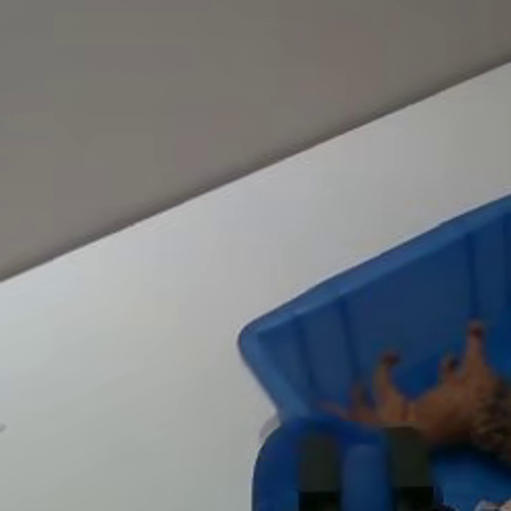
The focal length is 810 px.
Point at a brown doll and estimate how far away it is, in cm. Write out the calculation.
Location: (475, 407)
Opposite edges: (440, 445), (481, 323)
Size in pixels = √((481 - 440)² + (445 - 323)²) = 129 px
Real size ≈ 6.0 cm
Depth = focal length · real size / size in pixels = 810 · 6.0 / 129 = 37.7 cm
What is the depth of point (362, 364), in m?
0.379
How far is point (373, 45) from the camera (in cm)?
61.8
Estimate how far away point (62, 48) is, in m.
0.502
